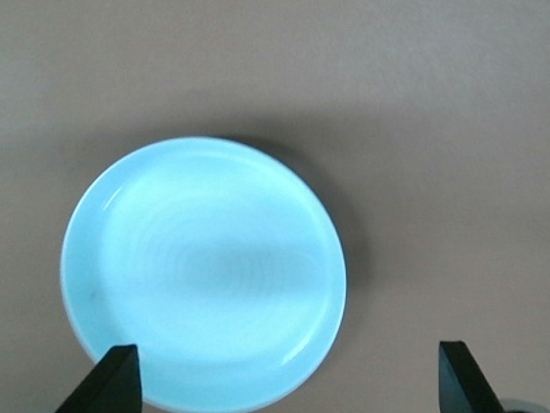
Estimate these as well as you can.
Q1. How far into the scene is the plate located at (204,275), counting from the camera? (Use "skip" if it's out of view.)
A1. About 34.1 centimetres

